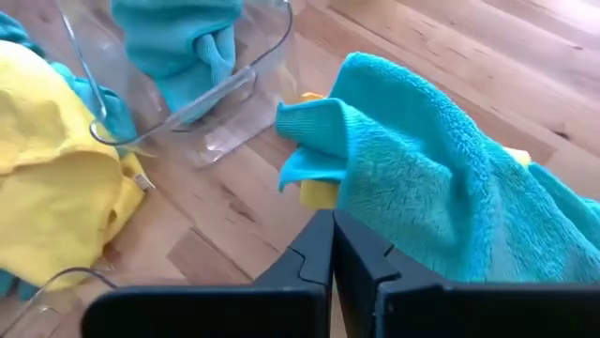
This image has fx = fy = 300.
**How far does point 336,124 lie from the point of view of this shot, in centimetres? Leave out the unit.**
20.6

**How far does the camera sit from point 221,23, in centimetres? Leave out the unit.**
32.2

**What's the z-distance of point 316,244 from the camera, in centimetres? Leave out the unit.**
7.5

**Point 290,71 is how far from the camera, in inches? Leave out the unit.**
12.8

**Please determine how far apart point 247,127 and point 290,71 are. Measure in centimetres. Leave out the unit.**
7.5

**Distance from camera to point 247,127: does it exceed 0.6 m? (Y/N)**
N

